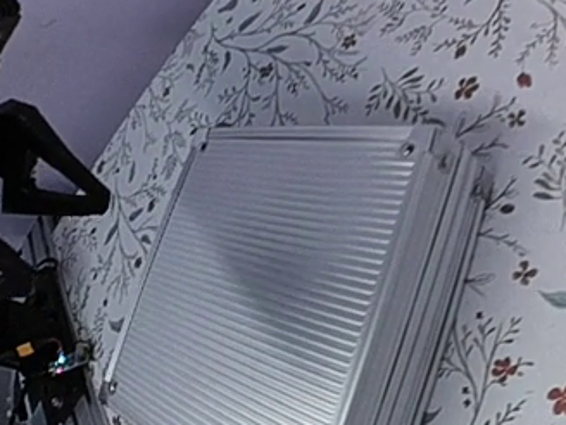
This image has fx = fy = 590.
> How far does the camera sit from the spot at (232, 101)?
Approx. 0.522 m.
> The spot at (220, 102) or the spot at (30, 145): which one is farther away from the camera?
The spot at (220, 102).
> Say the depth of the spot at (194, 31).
Approx. 0.642 m.
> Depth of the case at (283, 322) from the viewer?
Approx. 0.287 m.
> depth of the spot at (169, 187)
Approx. 0.539 m.
